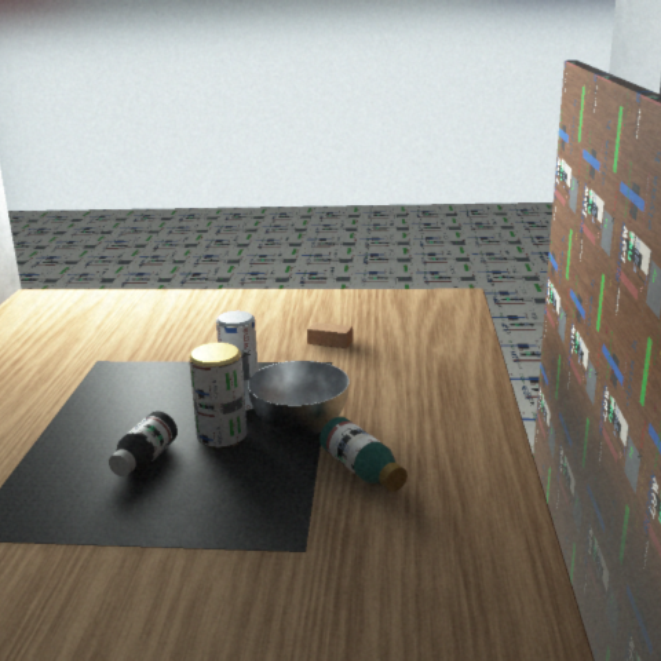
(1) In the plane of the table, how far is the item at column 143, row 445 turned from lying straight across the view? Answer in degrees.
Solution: 70°
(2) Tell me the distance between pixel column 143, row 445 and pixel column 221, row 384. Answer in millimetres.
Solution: 118 millimetres
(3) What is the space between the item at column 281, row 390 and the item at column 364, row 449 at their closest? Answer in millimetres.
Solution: 20 millimetres
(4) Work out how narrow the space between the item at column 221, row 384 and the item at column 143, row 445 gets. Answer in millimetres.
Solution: 24 millimetres
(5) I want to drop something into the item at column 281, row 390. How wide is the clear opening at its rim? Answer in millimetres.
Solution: 131 millimetres
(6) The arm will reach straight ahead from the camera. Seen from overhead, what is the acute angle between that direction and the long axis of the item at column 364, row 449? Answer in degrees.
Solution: 32°
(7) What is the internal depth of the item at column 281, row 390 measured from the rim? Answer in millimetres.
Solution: 57 millimetres
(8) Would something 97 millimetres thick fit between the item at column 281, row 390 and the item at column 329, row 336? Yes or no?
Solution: yes
